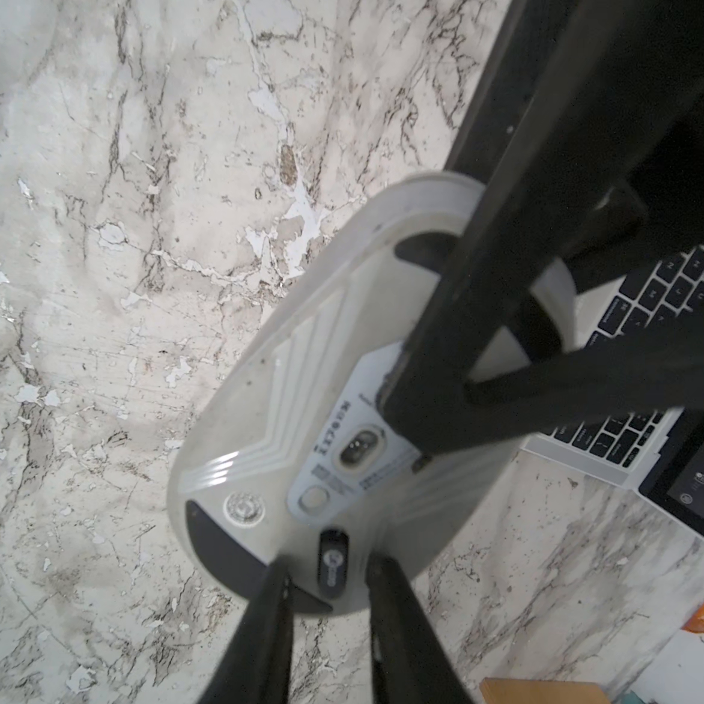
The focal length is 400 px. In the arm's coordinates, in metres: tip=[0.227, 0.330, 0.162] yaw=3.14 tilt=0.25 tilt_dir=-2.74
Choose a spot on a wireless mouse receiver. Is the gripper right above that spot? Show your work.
Wireless mouse receiver: pixel (333, 561)
Spot straight below the gripper: (323, 588)
Error right in the picture ≈ 0.002 m
Error up in the picture ≈ 0.009 m
Picture right, in the arm's axes = (cos(yaw), sin(yaw)) = (cos(3.14), sin(3.14)) = (-1.000, 0.002)
Picture up, in the arm's axes = (-sin(yaw), cos(yaw)) = (-0.002, -1.000)
Move = error right × picture right + error up × picture up = 0.002 × (-1.000, 0.002) + 0.009 × (-0.002, -1.000) = (-0.002, -0.009) m
New position = tip + move = (0.227, 0.330) + (-0.002, -0.009) = (0.225, 0.321) m
Length of the move = √((-0.002)² + (-0.009)²) = 0.009 m
Lined up (within 0.02 m)? 0.009 < 0.02, so yes
